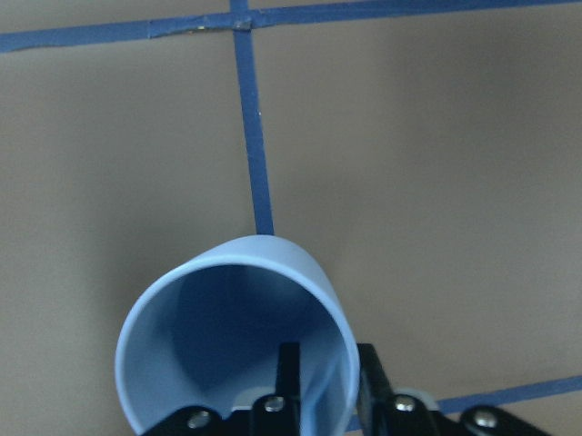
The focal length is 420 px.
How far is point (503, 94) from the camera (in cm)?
24.8
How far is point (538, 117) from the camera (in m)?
0.25
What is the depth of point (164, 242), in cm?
23.6
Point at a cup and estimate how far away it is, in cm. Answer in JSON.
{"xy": [203, 333], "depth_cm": 19.6}
